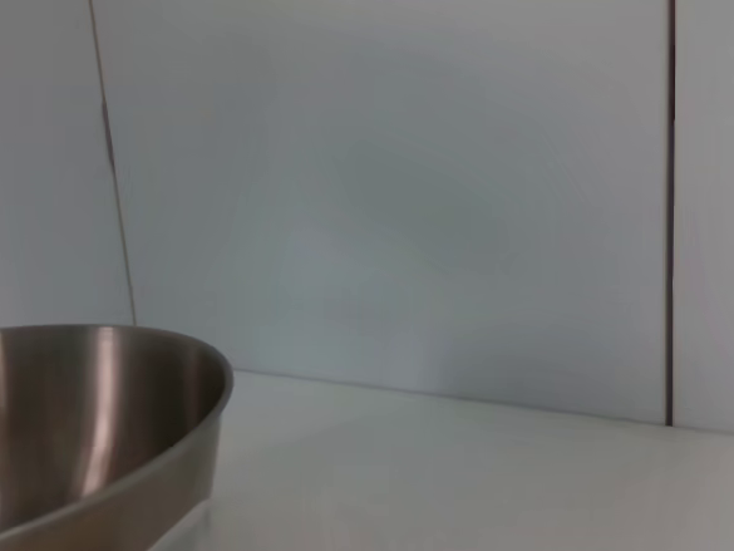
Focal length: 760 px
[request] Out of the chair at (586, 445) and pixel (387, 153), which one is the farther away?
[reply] Not in frame.
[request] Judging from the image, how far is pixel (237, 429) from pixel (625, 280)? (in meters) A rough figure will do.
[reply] About 0.24 metres.
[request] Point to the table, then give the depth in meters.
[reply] (474, 480), 0.37 metres
